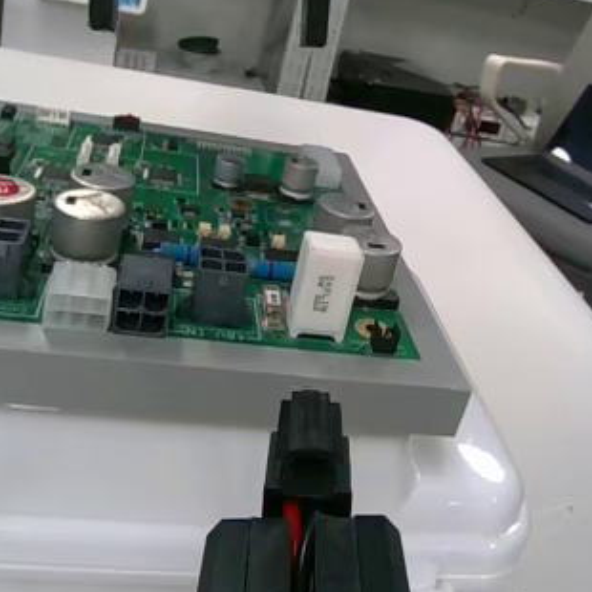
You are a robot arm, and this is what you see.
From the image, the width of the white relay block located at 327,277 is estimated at 1.5 cm.
